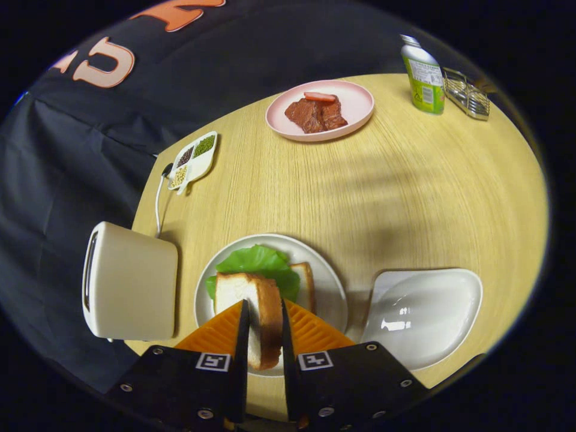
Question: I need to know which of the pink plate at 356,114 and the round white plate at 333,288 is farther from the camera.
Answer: The pink plate.

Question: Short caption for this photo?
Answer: Gripper over a table of food and dishes

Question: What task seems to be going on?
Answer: A sandwich seems to be being assembled on a plate.

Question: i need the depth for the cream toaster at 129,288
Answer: Its depth is about 20.3cm.

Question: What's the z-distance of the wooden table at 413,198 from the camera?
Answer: 20.8cm from the camera.

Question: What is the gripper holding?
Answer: The gripper is holding a slice of bread.

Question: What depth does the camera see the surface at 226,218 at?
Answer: Maybe 31.8cm.

